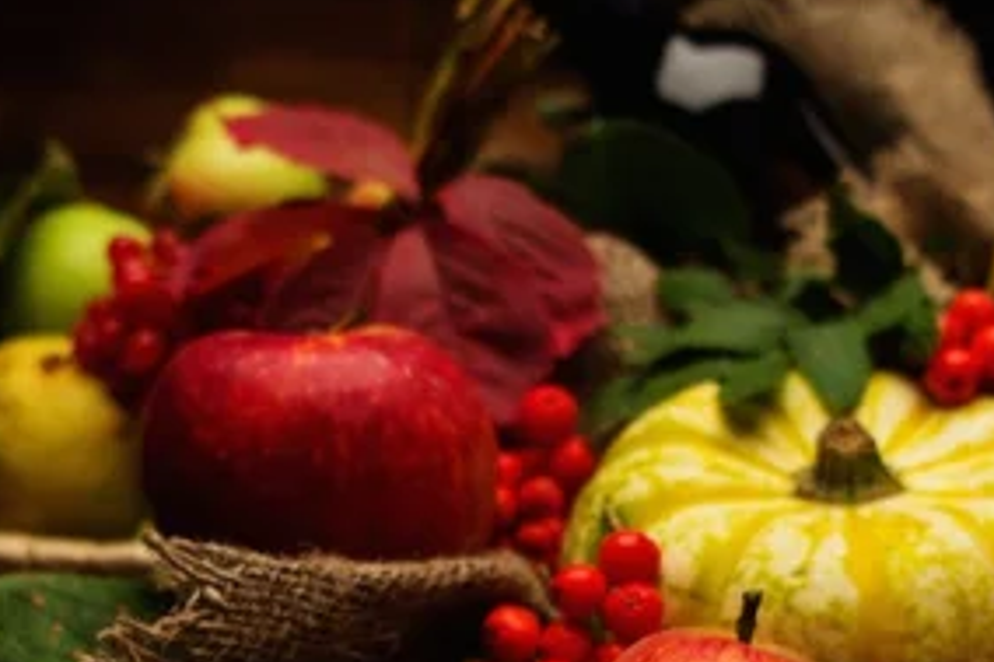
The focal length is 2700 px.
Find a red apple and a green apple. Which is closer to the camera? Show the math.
Red apple: at (320, 446), depth ≈ 56.7 cm
Green apple: at (36, 446), depth ≈ 64.6 cm
Depths: 56.7 < 64.6
Answer: red apple
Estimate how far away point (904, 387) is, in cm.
61.9
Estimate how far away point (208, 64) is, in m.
0.855
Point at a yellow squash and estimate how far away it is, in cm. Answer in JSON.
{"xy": [880, 551], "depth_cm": 56.5}
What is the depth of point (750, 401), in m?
0.606
